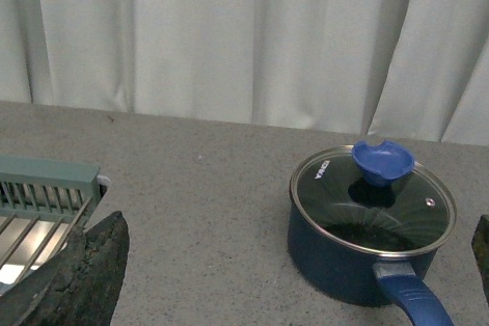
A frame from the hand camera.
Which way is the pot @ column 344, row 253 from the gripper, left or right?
Right.
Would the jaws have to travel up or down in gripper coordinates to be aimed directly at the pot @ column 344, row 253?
Down.
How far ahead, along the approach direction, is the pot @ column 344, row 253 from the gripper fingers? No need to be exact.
20 centimetres.
